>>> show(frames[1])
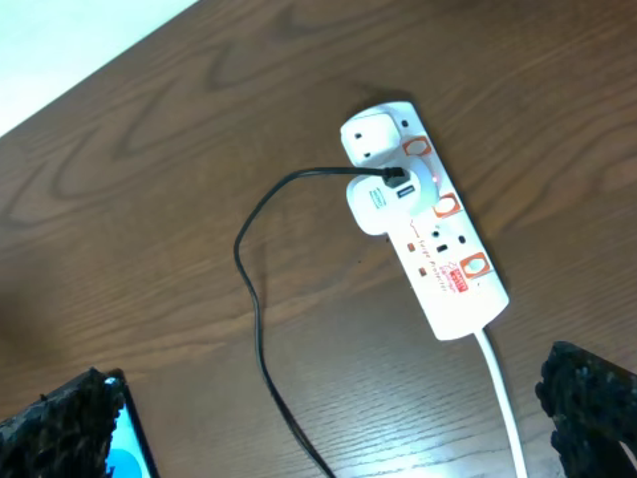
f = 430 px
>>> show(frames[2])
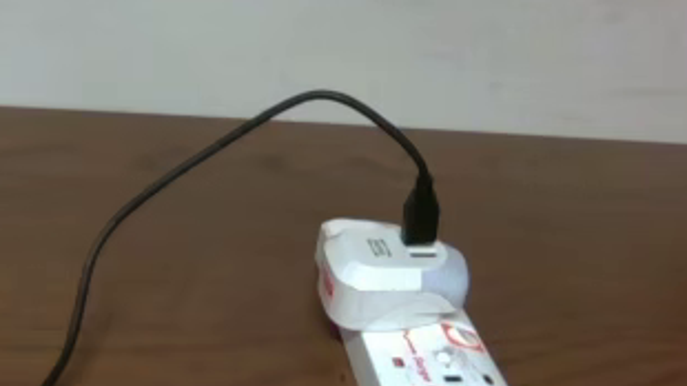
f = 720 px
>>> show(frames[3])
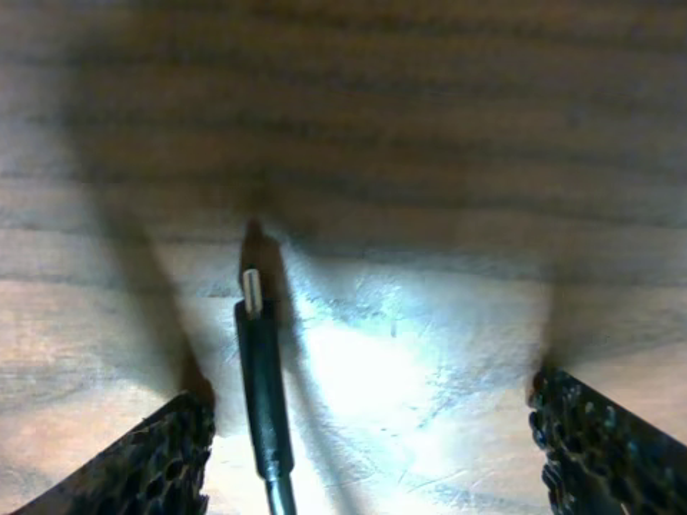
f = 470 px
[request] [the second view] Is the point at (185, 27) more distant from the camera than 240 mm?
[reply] yes
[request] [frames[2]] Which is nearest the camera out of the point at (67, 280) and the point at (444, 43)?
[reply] the point at (67, 280)
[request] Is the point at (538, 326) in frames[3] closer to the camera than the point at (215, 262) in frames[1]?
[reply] yes
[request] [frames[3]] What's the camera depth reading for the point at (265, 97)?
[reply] 63 mm
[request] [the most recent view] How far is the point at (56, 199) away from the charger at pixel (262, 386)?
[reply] 43 mm
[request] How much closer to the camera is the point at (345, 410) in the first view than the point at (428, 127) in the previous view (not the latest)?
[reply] 260 mm
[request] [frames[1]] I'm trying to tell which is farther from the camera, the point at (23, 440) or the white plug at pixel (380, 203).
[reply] the white plug at pixel (380, 203)
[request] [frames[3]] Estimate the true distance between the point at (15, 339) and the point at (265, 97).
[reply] 65 mm
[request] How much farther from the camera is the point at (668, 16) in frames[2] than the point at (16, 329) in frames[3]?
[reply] 572 mm
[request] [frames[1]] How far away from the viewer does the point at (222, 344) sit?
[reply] 442 mm
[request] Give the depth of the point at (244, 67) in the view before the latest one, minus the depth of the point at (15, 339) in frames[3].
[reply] 515 mm
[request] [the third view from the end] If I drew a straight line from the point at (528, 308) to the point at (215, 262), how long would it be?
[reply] 296 mm
